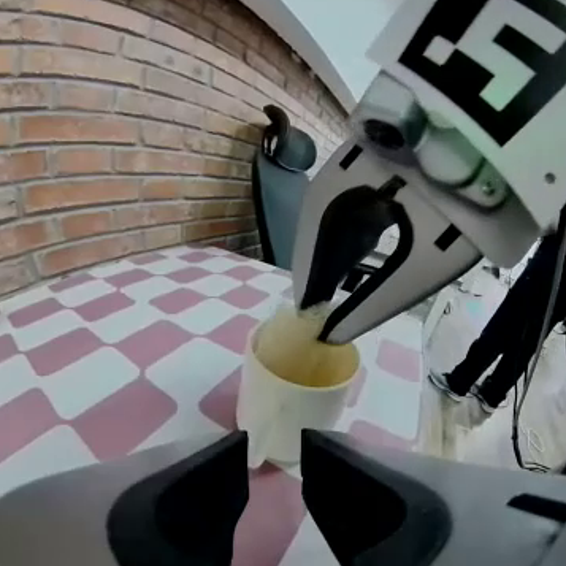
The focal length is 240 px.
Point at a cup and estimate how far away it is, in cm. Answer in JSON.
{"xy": [273, 408], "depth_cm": 14.5}
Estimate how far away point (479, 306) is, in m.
2.691
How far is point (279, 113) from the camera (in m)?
0.553
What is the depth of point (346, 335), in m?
0.139
